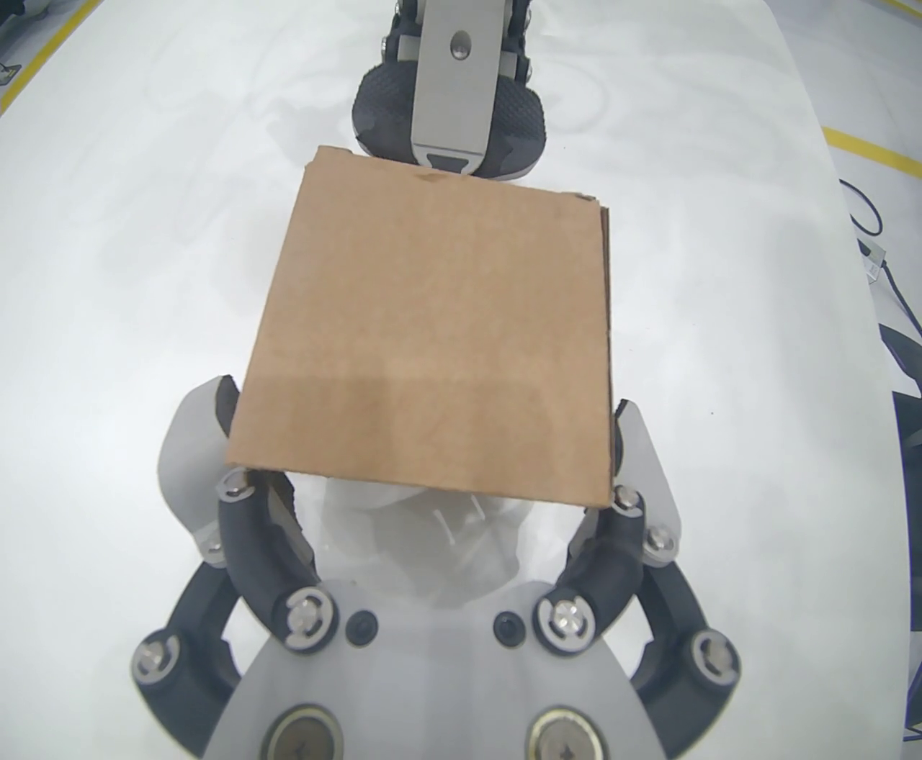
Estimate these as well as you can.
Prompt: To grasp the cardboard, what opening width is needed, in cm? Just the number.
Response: 8.0

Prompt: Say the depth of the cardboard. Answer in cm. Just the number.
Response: 7.6

